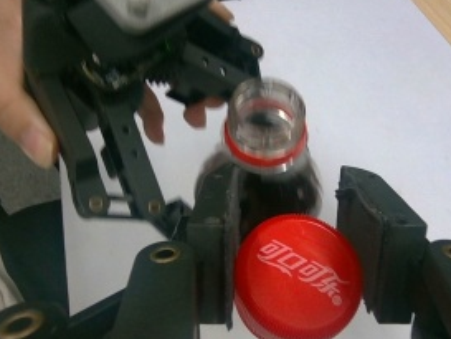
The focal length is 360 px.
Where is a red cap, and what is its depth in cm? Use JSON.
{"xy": [298, 280], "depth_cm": 6.9}
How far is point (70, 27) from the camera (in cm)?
12.5
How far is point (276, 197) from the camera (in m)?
0.14
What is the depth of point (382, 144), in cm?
38.6
